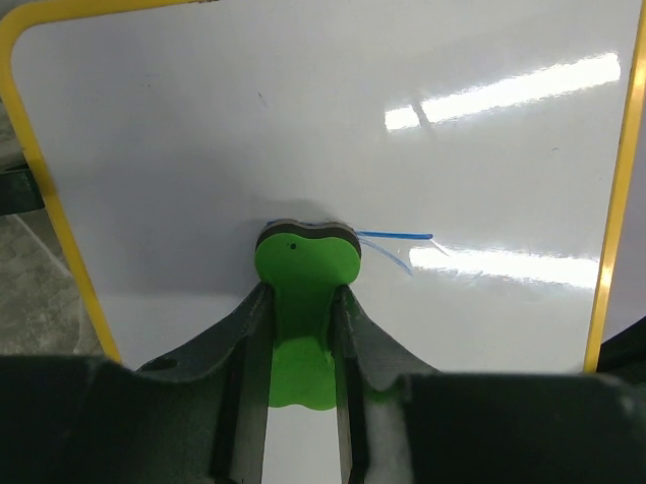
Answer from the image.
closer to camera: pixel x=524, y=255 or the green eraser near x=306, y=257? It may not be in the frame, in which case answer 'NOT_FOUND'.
green eraser near x=306, y=257
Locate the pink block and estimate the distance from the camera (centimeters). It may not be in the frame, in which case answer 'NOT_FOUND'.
NOT_FOUND
